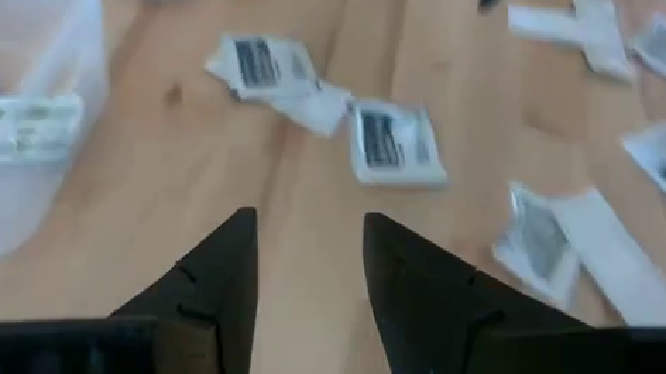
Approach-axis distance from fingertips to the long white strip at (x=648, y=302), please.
4.0 inches.
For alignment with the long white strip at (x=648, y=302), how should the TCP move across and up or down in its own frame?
Right by 7.4 inches, down by 4.0 inches.
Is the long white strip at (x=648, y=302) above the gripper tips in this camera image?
No.
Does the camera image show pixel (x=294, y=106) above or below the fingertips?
Above.
